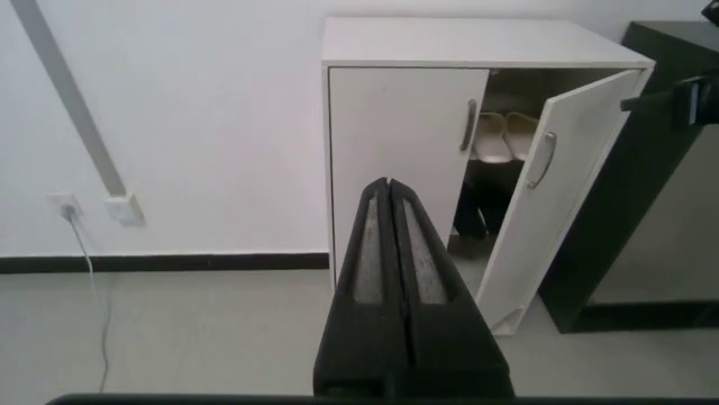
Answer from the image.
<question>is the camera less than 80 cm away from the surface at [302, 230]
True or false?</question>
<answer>false</answer>
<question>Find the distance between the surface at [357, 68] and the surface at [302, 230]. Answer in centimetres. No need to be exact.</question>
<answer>A straight line from the surface at [357, 68] to the surface at [302, 230] would be 67 cm long.</answer>
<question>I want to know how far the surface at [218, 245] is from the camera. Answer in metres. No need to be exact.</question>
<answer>The depth of the surface at [218, 245] is 1.15 m.</answer>
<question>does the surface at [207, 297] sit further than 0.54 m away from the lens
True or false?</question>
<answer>true</answer>
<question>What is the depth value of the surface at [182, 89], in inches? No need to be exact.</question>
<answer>The distance between the lens and the surface at [182, 89] is 33 in.</answer>
